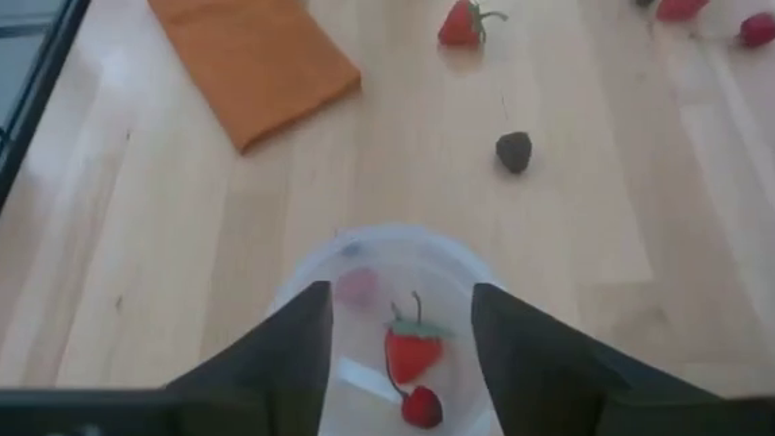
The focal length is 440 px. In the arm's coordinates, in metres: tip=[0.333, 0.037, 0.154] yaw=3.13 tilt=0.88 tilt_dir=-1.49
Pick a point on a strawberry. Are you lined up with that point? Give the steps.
Strawberry: at (411, 351)
Going straight down, the gripper lands at: (411, 410)
Gap right in the image ≈ 0.002 m
Gap up in the image ≈ 0.029 m
Image right, in the arm's axes = (cos(yaw), sin(yaw)) = (cos(3.13), sin(3.13)) = (-1.000, 0.012)
Image up, in the arm's axes = (-sin(yaw), cos(yaw)) = (-0.012, -1.000)
Move = gap right × image right + gap up × image up = 0.002 × (-1.000, 0.012) + 0.029 × (-0.012, -1.000) = (-0.002, -0.029) m
Goal = tip + move = (0.333, 0.037) + (-0.002, -0.029) = (0.331, 0.008) m
Length of the move = √((-0.002)² + (-0.029)²) = 0.029 m
Lined up (within 0.02 m)? 0.029 ≥ 0.02, so no
